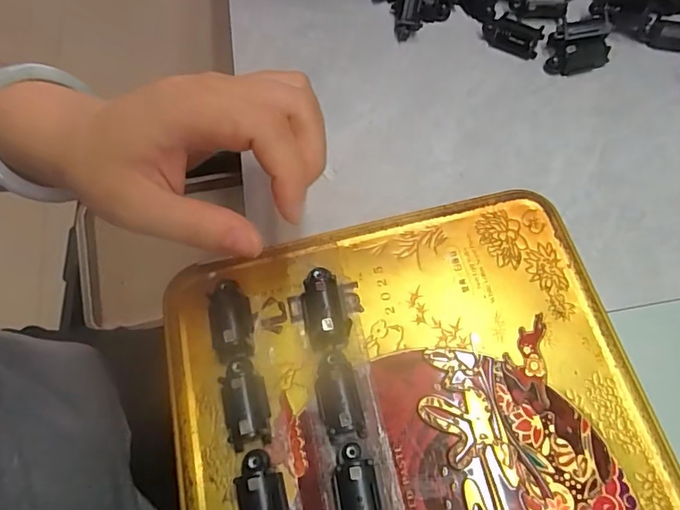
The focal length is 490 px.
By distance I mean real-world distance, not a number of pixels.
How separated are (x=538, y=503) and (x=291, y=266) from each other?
0.142 metres

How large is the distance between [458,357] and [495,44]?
200 mm

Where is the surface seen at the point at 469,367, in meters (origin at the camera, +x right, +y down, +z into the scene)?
(0.056, 0.048, 0.209)

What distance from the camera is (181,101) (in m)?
0.181

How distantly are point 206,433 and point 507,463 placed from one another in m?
0.123

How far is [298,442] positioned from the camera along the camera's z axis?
201 mm

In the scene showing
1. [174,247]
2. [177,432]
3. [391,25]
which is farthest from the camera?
[174,247]

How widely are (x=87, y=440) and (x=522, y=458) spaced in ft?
0.914

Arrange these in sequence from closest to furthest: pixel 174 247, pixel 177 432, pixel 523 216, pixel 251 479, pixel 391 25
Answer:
pixel 251 479
pixel 177 432
pixel 523 216
pixel 391 25
pixel 174 247

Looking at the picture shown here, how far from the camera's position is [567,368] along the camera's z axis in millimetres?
206

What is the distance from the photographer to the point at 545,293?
0.728 feet

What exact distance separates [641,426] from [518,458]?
0.054m

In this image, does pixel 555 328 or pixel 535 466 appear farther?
pixel 555 328

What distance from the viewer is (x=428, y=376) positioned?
0.208 metres

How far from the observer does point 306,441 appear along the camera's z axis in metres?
0.202

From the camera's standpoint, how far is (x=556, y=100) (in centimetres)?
28.6

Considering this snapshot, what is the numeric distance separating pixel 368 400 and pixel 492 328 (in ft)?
0.208

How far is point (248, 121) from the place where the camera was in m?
0.175

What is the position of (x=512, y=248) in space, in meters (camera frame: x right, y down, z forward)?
(0.083, -0.003, 0.233)

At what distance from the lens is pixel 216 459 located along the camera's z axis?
202 mm

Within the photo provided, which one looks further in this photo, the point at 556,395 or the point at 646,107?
the point at 646,107

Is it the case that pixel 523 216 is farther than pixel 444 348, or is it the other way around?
pixel 523 216

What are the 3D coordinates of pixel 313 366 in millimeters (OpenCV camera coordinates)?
(-11, 48, 214)
